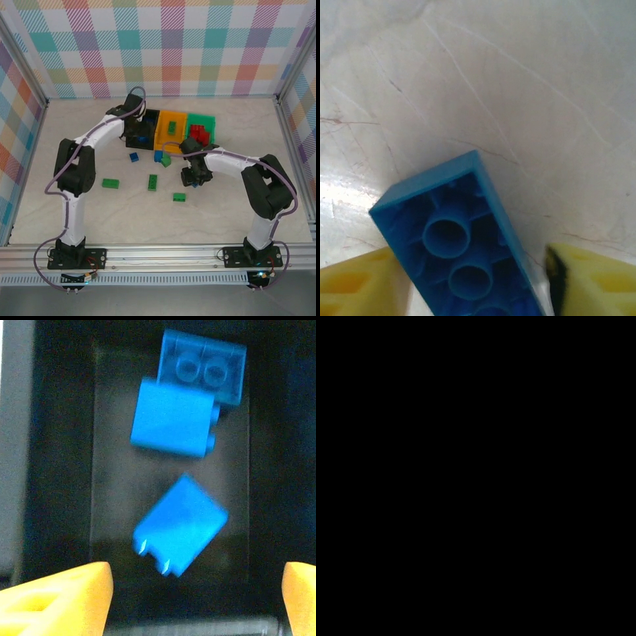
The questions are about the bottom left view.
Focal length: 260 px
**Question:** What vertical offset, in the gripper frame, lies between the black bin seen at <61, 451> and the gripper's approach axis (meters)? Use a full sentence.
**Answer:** The end-effector-frame vertical offset from the gripper line to the black bin seen at <61, 451> comes out to 0.033 m up.

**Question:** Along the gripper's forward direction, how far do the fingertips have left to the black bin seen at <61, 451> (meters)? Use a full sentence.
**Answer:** Moving straight along its axis, the tool tip reaches the level of the black bin seen at <61, 451> after 0.041 m.

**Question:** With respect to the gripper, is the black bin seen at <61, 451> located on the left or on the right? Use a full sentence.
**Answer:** To bring the tool in line with the black bin seen at <61, 451>, nudge it left.

